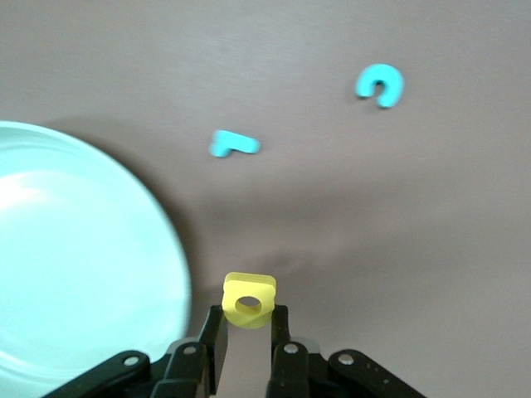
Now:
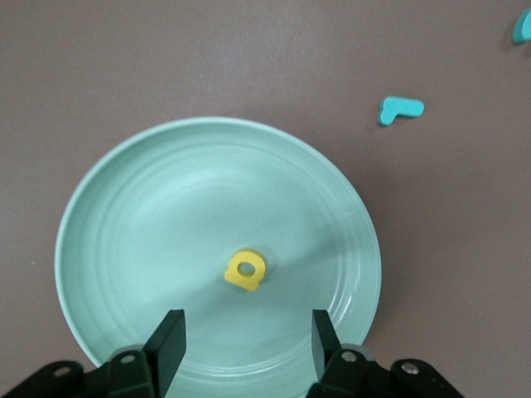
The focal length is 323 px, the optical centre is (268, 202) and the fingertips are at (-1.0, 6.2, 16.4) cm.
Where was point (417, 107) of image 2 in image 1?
[250, 145]
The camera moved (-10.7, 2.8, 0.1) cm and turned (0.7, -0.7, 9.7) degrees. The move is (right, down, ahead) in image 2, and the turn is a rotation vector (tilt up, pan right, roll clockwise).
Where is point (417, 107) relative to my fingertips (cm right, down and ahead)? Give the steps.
In image 1: (250, 145)
Lens distortion: small
Without the rotation = (250, 145) rotated by (-0.7, 0.7, -9.7) degrees = (245, 153)
Parallax in x = 245 - 417 = -172 px
Pixels from centre = 245 - 268 = -23 px
Depth = (focal length × move right - pixels from centre × move ahead) / parallax = (323 × (-10.7) - (-23) × 0.1) / (-172) = (-3456.1 - (-2.3)) / (-172) = -3453.8 / (-172) = 20.1 cm
Right of the camera ≈ 9.4 cm
Down from the camera ≈ -6.0 cm
Offset = (right, down, depth) - fingertips = (9.4, -6.0, 20.1) - (-1.0, 6.2, 16.4) = (10.4, -12.2, 3.7) cm
Between the fingers? no
